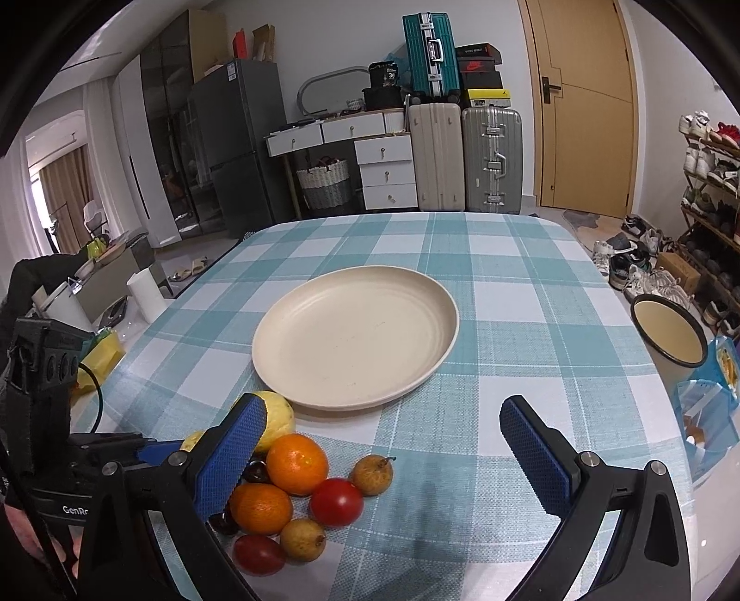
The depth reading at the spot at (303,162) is 1983 mm.
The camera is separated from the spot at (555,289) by 302 mm.
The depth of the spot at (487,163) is 1373 mm.
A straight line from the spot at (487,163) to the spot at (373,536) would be 1718 mm long.
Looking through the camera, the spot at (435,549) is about 125 mm away.
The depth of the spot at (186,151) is 1753 mm.
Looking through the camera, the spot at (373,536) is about 137 mm away.
